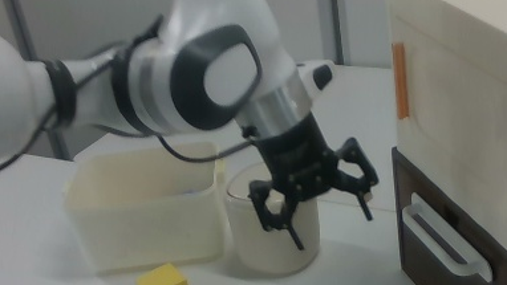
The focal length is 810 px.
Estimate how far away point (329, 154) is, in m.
0.926
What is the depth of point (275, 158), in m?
0.895
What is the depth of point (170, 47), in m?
0.759
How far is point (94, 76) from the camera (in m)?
0.809
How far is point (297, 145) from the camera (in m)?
0.885
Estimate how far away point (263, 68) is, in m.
0.828
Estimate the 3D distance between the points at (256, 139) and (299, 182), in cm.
7.1
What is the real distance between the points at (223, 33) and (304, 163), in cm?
18.4
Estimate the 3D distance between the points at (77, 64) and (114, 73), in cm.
3.7
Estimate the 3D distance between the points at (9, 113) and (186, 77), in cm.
18.8
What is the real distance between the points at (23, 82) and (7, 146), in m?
0.051
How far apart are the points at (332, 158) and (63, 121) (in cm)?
30.3
